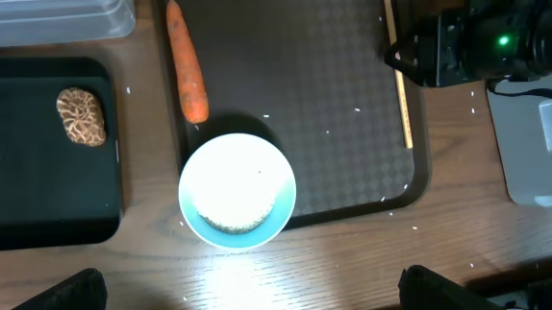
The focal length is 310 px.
how far the carrot from gripper fingers
Give it in cm. Number only.
Answer: 28.4
How far left or right should I steer the arm to line up with the black tray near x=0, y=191 in cm? Number only. Count right as positive.
Answer: -27.2
Quick check: fingertips to the black tray, along the approach axis, how far in cm? Number only.
Answer: 21.8
How far forward along the approach axis does the white bowl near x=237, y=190 sit relative to the gripper's fingertips in cm? Number only.
Answer: 24.0
So if I just push forward from here, do I pass within 5 cm of the white bowl?
Answer: nope
